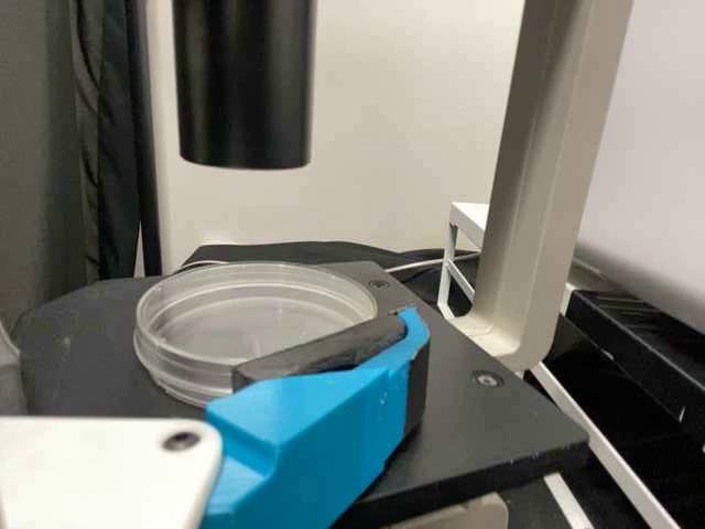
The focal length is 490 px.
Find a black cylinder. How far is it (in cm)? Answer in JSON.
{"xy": [243, 50], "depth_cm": 13.8}
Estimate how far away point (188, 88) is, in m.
0.15
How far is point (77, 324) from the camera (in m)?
0.20
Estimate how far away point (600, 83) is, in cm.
18.9
